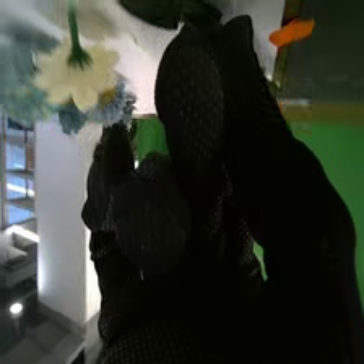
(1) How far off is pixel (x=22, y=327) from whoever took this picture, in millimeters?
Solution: ~2797 mm
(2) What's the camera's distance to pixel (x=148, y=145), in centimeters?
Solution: ~140.0 cm
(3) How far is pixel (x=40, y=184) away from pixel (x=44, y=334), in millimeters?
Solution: ~1272 mm
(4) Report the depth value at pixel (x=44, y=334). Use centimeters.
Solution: ~273.4 cm
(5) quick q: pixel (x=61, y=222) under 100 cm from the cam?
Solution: no
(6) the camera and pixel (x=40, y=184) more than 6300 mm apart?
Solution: no
